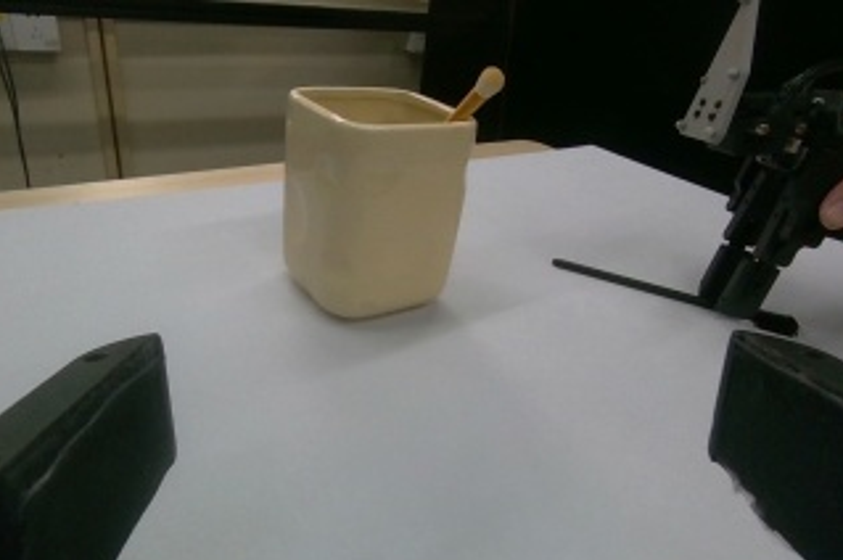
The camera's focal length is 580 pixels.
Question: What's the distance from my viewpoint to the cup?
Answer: approx. 26.5 cm

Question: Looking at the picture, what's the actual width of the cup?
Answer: approx. 9.8 cm

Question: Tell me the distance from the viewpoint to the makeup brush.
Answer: approx. 28.3 cm

